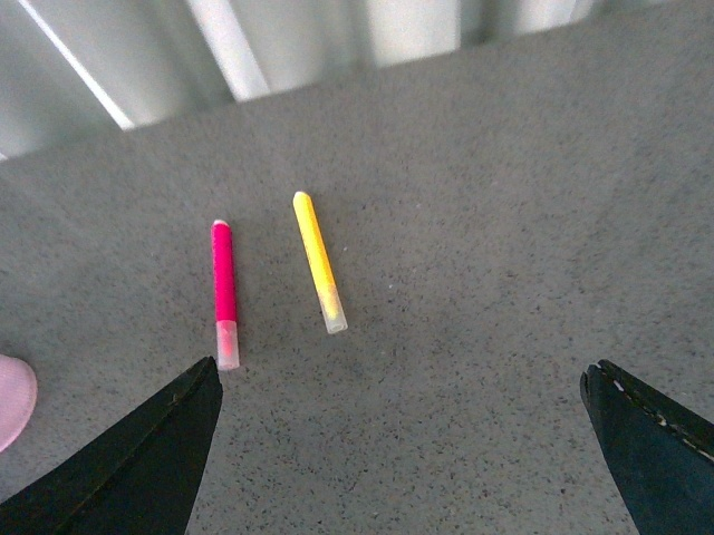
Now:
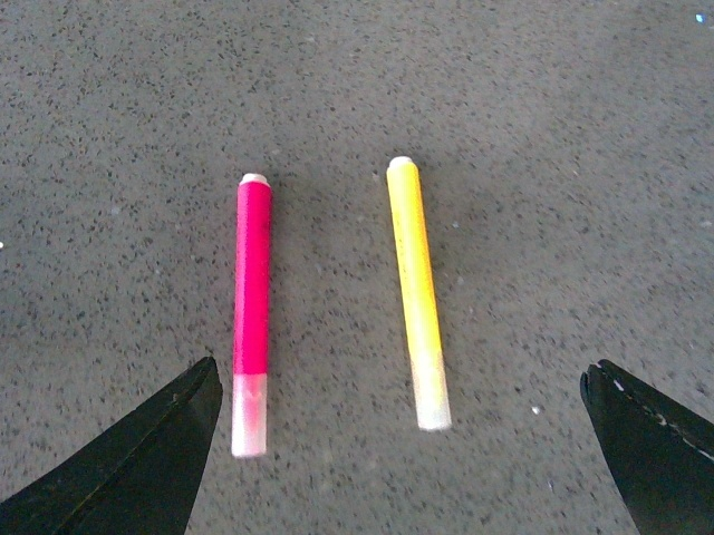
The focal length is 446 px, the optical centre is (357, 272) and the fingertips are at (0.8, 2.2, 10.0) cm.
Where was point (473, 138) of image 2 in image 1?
[343, 175]
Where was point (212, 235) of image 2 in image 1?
[200, 260]
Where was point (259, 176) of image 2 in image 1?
[222, 221]
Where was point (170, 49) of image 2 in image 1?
[170, 174]
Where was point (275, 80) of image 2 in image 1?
[228, 175]
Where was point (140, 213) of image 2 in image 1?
[160, 258]
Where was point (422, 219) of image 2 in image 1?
[314, 220]
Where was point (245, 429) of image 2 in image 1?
[224, 351]
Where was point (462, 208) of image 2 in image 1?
[341, 213]
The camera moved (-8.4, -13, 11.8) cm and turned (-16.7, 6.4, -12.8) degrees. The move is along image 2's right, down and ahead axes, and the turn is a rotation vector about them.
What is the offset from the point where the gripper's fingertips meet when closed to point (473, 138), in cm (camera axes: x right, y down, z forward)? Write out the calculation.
Same point in image 1: (343, 175)
Lens distortion: small
Without the rotation = (343, 175) rotated by (16.7, -6.4, 12.8) degrees = (329, 18)
Disparity in x = 329 - 473 = -144 px
Pixels from centre = 329 - 357 = -28 px
Depth = (focal length × move right - pixels from centre × move ahead) / disparity = (446 × (-8.4) - (-28) × 11.8) / (-144) = (-3746.4 - (-330.4)) / (-144) = -3416 / (-144) = 23.7 cm
Right of the camera = (x - centre x) × depth / focal length = (473 - 357) × 23.7 / 446 = 6.2 cm
Down from the camera = (y - centre y) × depth / focal length = (138 - 272) × 23.7 / 446 = -7.1 cm
From the fingertips = (right, down, depth) - fingertips = (6.2, -7.1, 23.7) - (0.8, 2.2, 10.0) = (5.4, -9.3, 13.7) cm
Between the fingers? no
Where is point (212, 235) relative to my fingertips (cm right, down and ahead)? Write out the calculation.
Same point in image 1: (200, 260)
Lens distortion: small
Without the rotation = (200, 260) rotated by (16.7, -6.4, 12.8) degrees = (152, 76)
Disparity in y = 76 - 235 = -159 px
Pixels from centre = 76 - 272 = -196 px
Depth = (focal length × move down - pixels from centre × move ahead) / disparity = (446 × (-13) - (-196) × 11.8) / (-159) = (-5798 - (-2312.8)) / (-159) = -3485.2 / (-159) = 21.9 cm
Right of the camera = (x - centre x) × depth / focal length = (212 - 357) × 21.9 / 446 = -7.1 cm
Down from the camera = (y - centre y) × depth / focal length = (235 - 272) × 21.9 / 446 = -1.8 cm
From the fingertips = (right, down, depth) - fingertips = (-7.1, -1.8, 21.9) - (0.8, 2.2, 10.0) = (-7.9, -4.0, 11.9) cm
Between the fingers? no
